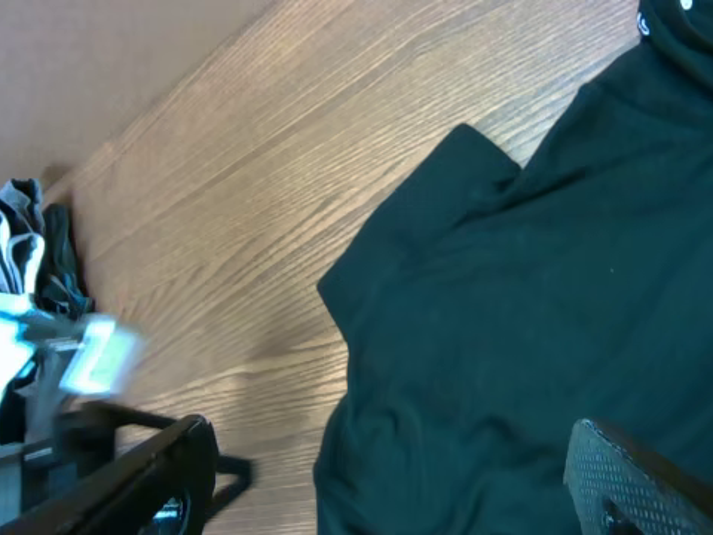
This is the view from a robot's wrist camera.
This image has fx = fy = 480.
**Question:** Side offset from my fingertips to the black fabric located at (621, 284)? I need it in millimeters. A rough figure will do. Answer in JSON. Count right as positive.
**Answer:** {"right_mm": 143}

**Question:** How far in front of the tool tip does the black fabric located at (621, 284) sit along the approach axis, ignoring sideways offset? I need it in millimeters. A rough figure will do. Answer in JSON.
**Answer:** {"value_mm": 197}

